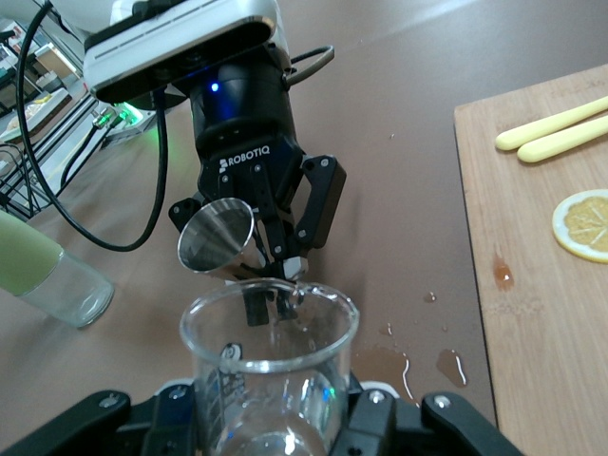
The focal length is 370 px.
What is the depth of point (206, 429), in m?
0.098
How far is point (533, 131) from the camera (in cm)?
31.0
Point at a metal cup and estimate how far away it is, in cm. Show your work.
Position in the image: (216, 246)
Edge pixels: (212, 202), (223, 279)
Apparent size = √((223 − 212)² + (279 − 202)²) = 78 px
Physical size ≈ 5.1 cm
Distance from the camera = focal length × physical size / apparent size = 370 × 5.1 / 78 = 24.2 cm
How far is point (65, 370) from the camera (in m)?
0.426
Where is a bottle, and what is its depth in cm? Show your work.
Position in the image: (47, 277)
Edge pixels: (28, 302), (61, 246)
Apparent size = √((61 − 28)² + (302 − 246)²) = 65 px
Physical size ≈ 7.2 cm
Distance from the camera = focal length × physical size / apparent size = 370 × 7.2 / 65 = 41.0 cm
